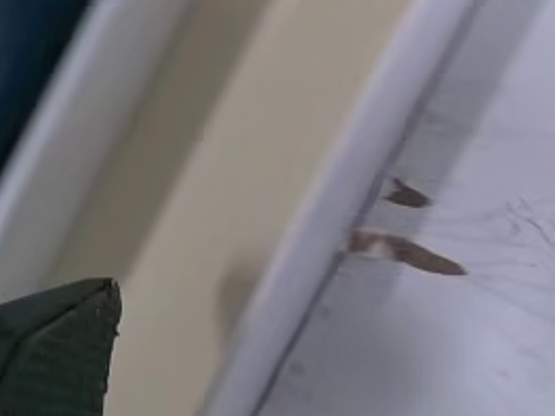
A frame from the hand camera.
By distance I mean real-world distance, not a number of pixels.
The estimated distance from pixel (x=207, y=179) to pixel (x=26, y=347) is 5.1 centimetres.
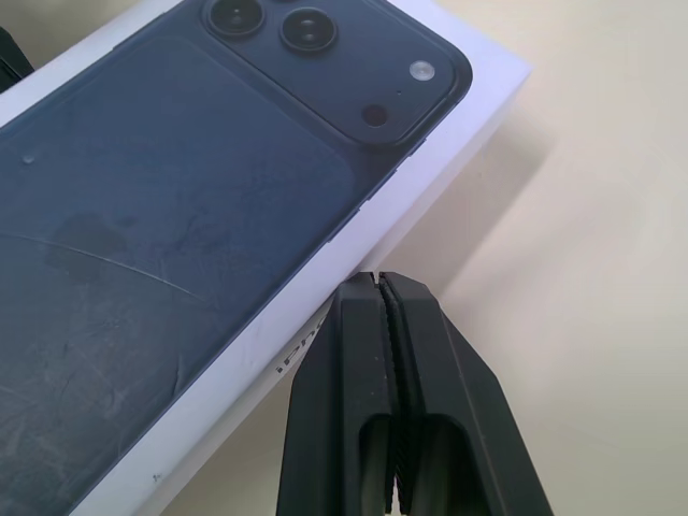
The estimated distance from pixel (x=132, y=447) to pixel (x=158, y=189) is 5.4 centimetres.
